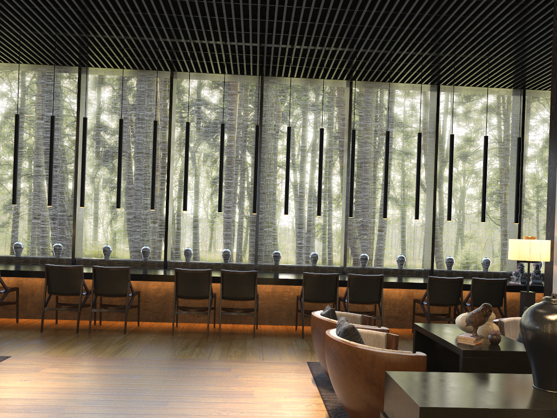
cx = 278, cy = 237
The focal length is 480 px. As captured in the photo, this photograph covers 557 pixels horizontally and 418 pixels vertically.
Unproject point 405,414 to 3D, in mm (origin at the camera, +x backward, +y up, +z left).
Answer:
(-2342, -860, -618)

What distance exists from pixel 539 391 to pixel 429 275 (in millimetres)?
5942

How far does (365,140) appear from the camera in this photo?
8.19 metres

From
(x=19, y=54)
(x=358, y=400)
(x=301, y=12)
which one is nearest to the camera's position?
(x=358, y=400)

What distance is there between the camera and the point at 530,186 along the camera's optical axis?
2162cm

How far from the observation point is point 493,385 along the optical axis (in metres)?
2.52

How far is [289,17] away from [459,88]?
3.71 m

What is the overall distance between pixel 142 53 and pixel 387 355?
20.3 ft

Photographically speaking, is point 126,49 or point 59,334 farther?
point 126,49

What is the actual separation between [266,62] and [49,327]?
503 centimetres

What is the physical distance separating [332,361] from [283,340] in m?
2.69

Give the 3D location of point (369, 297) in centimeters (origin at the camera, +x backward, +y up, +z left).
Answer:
(-618, -77, -116)

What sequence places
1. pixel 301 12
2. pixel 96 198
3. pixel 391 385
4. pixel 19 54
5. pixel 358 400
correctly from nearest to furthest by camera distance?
pixel 391 385 < pixel 358 400 < pixel 301 12 < pixel 19 54 < pixel 96 198

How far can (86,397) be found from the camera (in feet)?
11.9

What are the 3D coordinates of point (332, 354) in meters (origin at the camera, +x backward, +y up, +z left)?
(-3.21, -0.78, -0.36)

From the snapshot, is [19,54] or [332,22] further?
[19,54]

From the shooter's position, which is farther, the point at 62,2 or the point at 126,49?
the point at 126,49

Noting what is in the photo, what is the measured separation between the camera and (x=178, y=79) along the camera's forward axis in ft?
26.4

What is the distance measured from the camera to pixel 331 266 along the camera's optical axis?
322 inches

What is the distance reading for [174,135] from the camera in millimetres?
8256

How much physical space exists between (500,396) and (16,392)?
3.39 meters

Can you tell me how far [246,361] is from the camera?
4.85 meters

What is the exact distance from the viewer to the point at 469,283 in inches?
268
